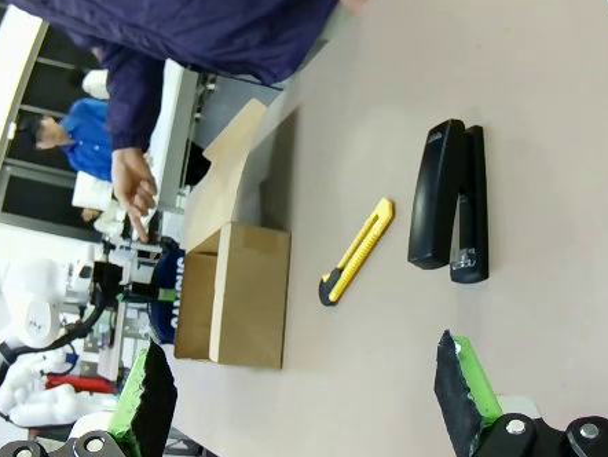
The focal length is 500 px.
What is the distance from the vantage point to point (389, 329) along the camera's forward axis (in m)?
0.44

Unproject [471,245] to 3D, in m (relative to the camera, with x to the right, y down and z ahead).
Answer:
(0.121, 0.013, 0.349)

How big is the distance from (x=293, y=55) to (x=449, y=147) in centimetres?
50.8

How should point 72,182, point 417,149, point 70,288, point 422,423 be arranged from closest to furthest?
point 422,423
point 417,149
point 70,288
point 72,182

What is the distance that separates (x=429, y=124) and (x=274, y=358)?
1.144ft

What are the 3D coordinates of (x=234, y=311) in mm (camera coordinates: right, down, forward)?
(-85, 103, 608)

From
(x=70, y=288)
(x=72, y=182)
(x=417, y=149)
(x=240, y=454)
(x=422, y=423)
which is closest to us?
(x=422, y=423)

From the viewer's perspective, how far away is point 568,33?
299 millimetres

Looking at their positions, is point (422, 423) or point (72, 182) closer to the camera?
point (422, 423)

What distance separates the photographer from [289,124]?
0.74 metres

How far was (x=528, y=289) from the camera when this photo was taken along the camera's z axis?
1.013 ft

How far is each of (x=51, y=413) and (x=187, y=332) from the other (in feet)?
6.18

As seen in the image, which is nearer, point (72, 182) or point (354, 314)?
point (354, 314)

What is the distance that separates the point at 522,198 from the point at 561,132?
0.179 ft

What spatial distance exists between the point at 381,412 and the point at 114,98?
77.4 centimetres

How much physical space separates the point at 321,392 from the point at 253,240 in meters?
0.22

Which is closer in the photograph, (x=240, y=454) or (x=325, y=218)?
(x=325, y=218)

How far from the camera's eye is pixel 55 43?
6161 mm

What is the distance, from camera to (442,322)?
379 mm

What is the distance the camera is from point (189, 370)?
3.346ft

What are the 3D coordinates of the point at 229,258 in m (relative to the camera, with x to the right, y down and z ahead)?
(-0.093, 0.037, 0.619)

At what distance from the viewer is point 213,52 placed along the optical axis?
77.5 cm

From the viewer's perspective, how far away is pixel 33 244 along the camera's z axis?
5.68 m
